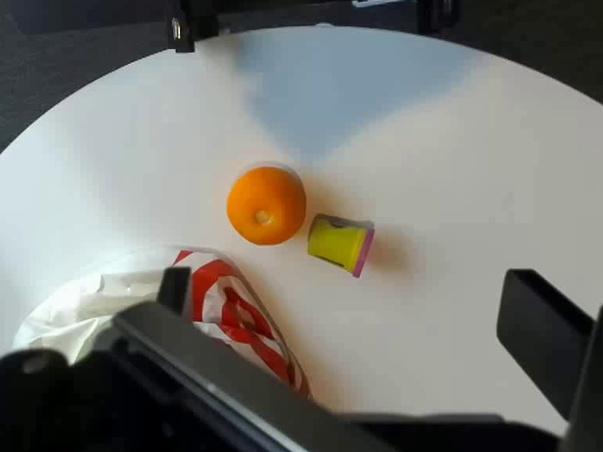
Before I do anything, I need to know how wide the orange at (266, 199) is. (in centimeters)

7.5 cm.

